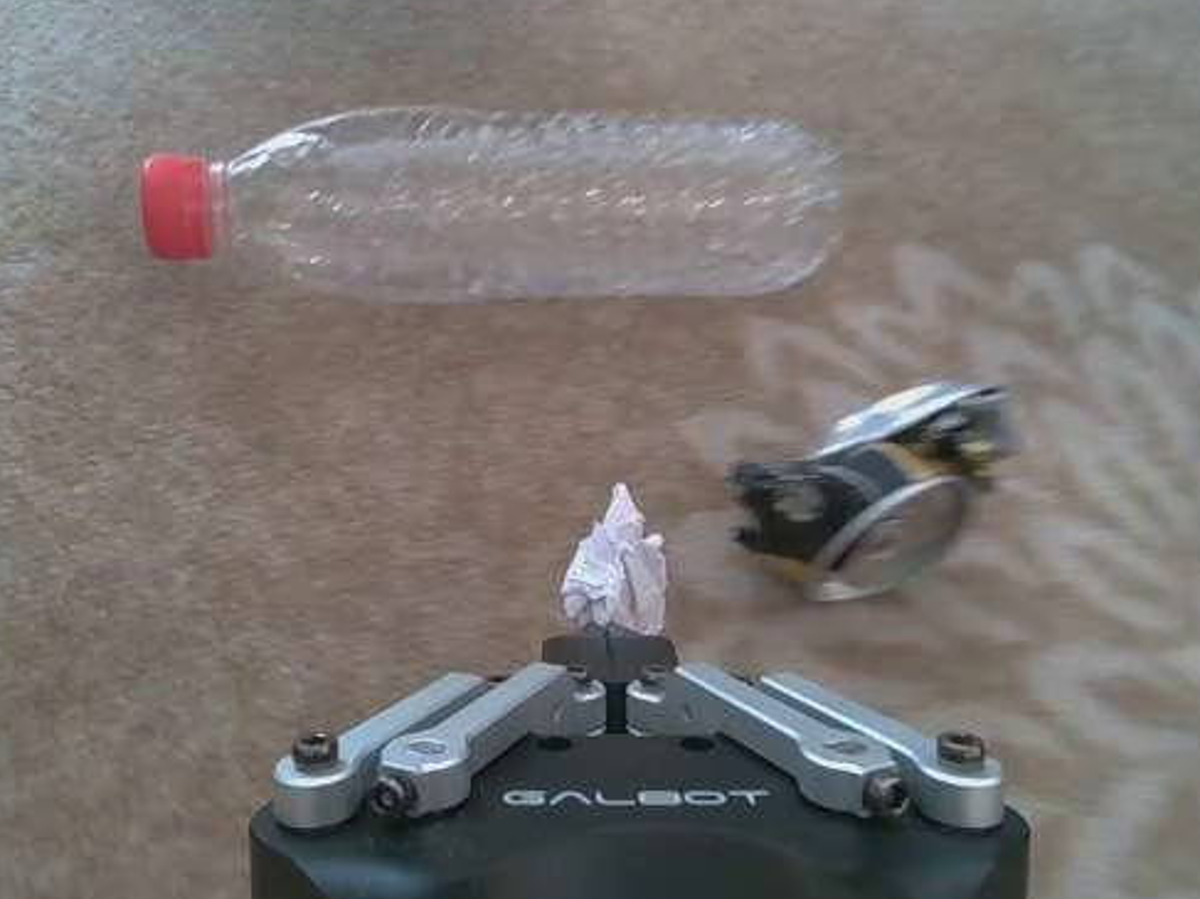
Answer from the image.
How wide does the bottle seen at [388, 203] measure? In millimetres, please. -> 60 mm
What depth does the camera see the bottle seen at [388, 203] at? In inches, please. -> 11.7 in
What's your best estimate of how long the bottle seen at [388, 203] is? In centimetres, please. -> 22.4 cm
